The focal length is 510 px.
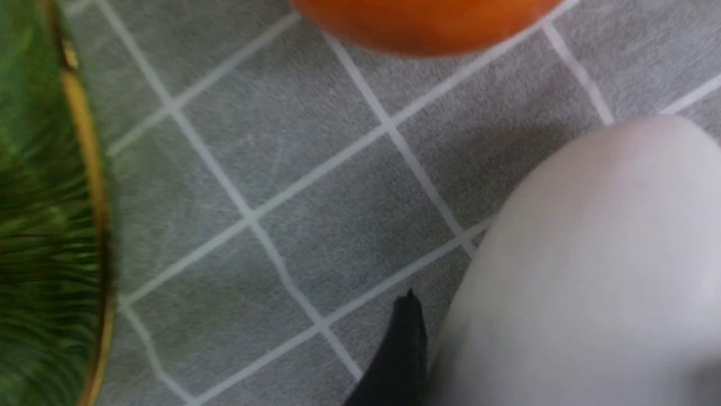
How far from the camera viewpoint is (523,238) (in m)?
0.11

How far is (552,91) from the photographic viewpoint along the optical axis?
14.0 centimetres

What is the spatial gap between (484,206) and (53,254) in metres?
0.13

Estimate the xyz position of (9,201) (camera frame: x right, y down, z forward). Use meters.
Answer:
(-0.112, -0.003, 0.159)

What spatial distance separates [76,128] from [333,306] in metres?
0.09

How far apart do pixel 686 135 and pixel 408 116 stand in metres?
0.07

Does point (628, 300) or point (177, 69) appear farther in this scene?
point (177, 69)

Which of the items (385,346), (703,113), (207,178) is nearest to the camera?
(385,346)

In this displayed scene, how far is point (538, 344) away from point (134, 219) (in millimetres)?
127

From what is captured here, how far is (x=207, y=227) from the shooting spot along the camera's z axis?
16.0cm

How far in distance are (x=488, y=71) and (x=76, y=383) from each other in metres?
0.16

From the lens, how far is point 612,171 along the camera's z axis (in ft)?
0.34

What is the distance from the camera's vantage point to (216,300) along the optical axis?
16.3cm

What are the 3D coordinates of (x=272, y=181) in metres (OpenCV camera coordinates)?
(-0.030, -0.009, 0.155)

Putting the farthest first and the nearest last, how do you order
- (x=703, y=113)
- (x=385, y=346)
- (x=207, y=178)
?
(x=207, y=178) → (x=703, y=113) → (x=385, y=346)

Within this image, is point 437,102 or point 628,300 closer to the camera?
point 628,300

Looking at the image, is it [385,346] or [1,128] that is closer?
[385,346]

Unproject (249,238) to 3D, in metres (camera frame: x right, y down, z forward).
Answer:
(-0.038, 0.008, 0.159)

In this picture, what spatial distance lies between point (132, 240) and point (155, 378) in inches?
1.83

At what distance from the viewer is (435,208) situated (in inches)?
5.83

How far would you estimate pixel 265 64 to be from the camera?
151 millimetres

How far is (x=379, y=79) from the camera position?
0.15 metres

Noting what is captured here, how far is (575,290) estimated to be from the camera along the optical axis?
0.10m
